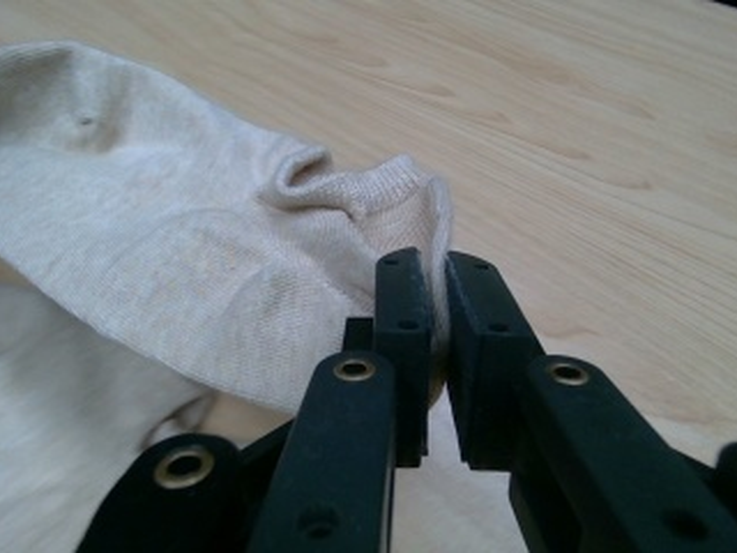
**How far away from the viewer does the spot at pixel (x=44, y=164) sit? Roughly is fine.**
Roughly 6 in

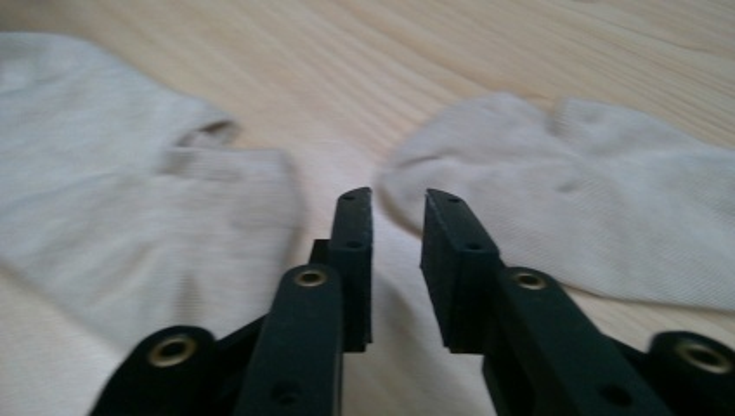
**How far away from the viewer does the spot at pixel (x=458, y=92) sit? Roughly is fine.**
Roughly 7 in

